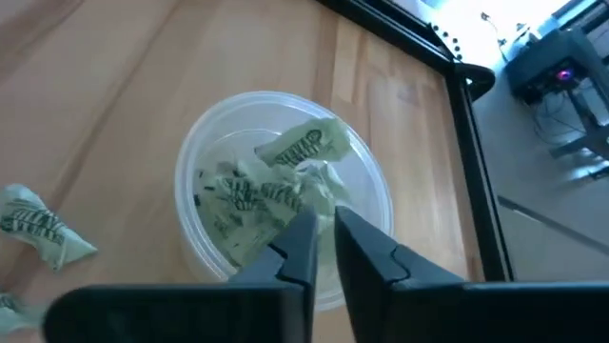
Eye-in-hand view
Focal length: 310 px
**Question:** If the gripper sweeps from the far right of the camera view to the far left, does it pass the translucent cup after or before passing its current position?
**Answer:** after

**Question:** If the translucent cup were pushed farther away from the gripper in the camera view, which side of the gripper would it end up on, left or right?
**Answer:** left

